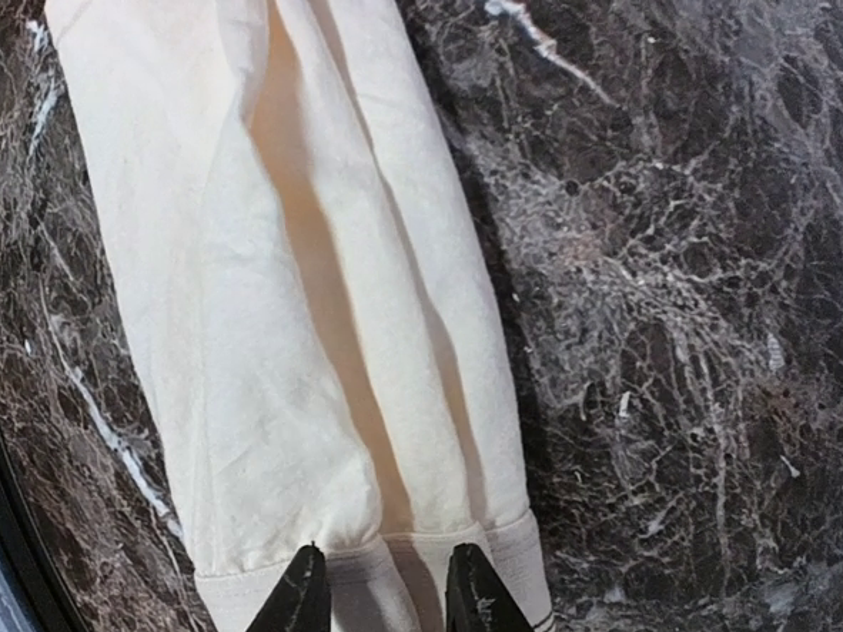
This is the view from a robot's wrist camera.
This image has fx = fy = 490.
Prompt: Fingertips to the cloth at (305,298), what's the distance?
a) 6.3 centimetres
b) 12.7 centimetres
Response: a

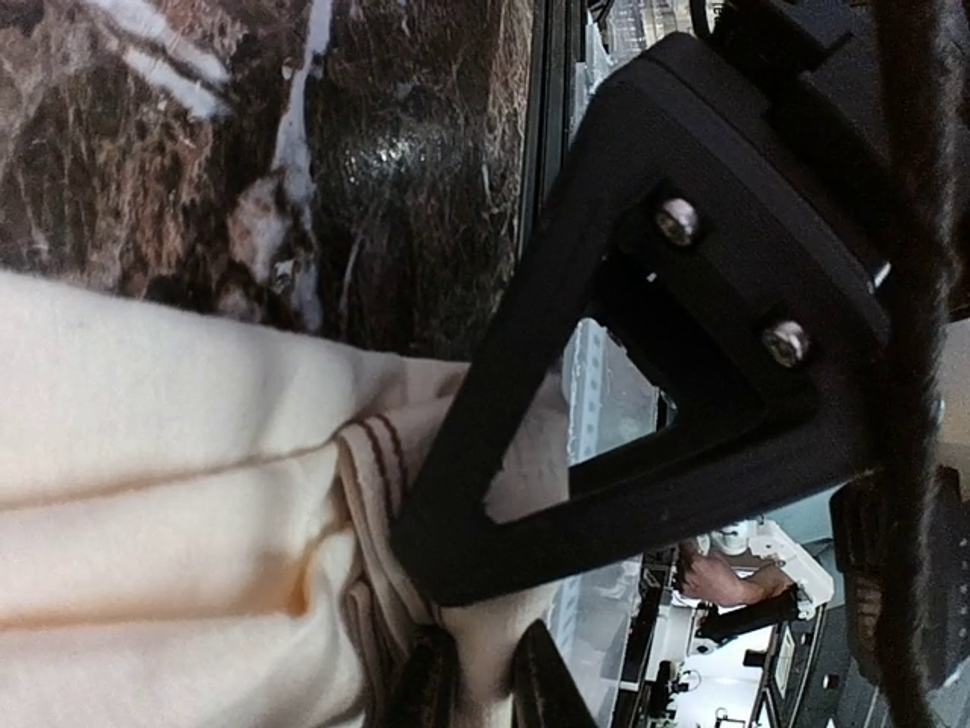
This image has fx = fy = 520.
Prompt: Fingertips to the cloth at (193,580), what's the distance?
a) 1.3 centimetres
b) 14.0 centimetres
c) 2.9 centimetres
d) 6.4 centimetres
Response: d

